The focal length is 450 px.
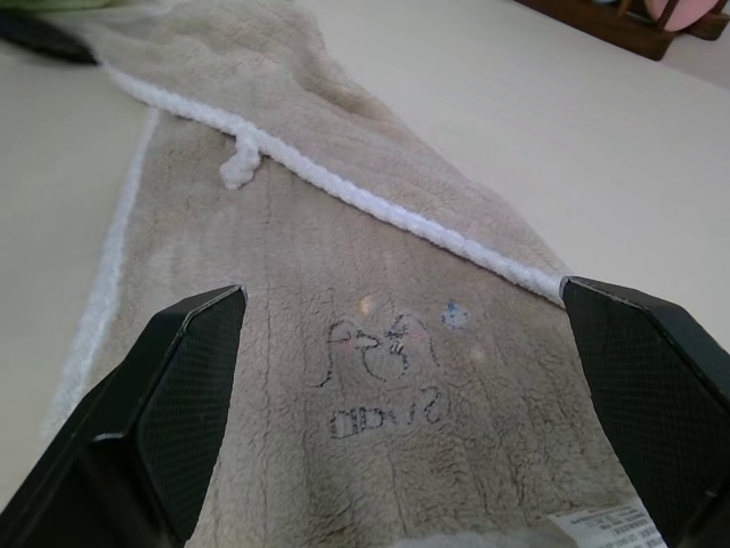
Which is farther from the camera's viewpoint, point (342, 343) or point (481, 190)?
point (481, 190)

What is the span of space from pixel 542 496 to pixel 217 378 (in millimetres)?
103

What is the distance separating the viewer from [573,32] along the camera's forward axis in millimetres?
410

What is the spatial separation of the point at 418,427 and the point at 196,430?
8.6cm

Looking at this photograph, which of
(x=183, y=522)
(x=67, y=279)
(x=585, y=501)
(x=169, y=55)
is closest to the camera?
(x=183, y=522)

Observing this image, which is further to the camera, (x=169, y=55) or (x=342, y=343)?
(x=169, y=55)

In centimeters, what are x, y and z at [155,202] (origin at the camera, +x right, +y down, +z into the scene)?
(-9.5, -3.3, 20.9)

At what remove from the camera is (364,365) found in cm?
15.7

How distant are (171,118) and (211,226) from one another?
98 millimetres

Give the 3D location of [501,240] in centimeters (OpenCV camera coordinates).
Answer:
(6.4, -1.5, 20.3)

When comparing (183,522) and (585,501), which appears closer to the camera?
(183,522)

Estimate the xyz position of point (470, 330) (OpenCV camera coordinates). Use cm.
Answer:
(4.2, 2.1, 16.9)

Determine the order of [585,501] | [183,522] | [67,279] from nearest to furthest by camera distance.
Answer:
[183,522] → [585,501] → [67,279]

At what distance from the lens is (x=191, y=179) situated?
221mm

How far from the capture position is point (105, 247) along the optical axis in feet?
0.620

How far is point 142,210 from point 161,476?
17.1 centimetres

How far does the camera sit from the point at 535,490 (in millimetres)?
131

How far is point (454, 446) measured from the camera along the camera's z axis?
138 millimetres

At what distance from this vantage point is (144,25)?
13.42 inches

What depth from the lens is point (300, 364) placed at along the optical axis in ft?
0.512

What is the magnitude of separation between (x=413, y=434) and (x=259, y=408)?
0.163ft

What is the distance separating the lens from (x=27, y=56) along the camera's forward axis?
30.4 centimetres

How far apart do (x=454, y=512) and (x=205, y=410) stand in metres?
0.085
